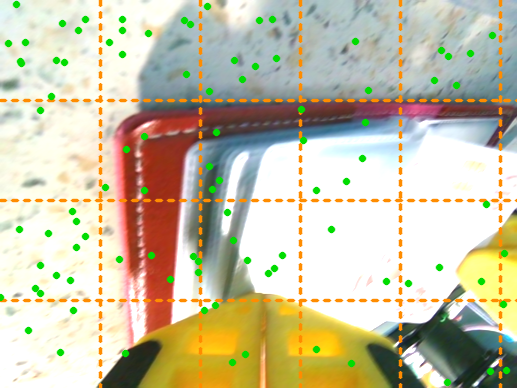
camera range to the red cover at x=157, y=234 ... 64 mm
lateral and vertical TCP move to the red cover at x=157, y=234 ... left: 22 mm, then up: 36 mm
